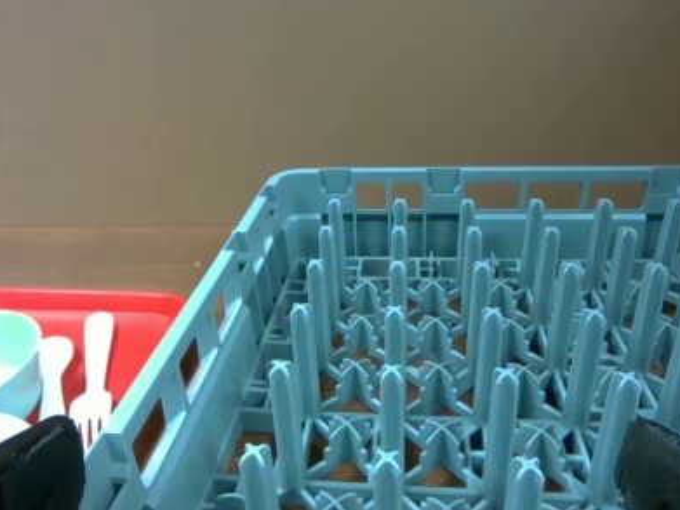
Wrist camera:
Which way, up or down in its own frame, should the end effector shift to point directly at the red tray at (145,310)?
Move down.
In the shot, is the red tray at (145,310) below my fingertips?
No.
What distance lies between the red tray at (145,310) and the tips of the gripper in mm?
My estimate: 426 millimeters.
